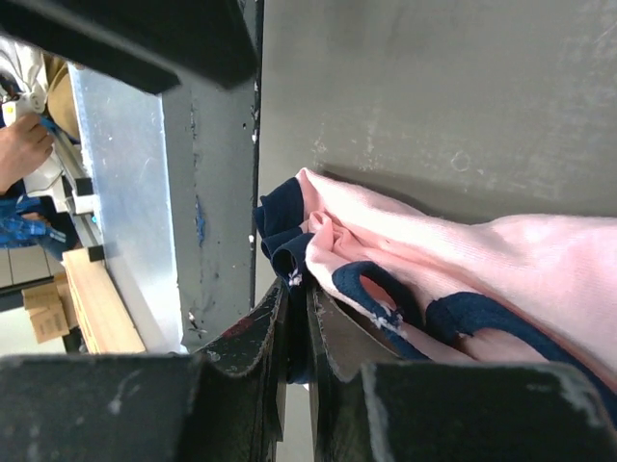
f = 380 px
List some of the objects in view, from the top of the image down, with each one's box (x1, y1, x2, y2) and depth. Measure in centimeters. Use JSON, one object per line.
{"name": "wooden board", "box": [64, 248, 146, 353], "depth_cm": 55.4}
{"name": "cardboard box", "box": [22, 283, 68, 344], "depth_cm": 370.7}

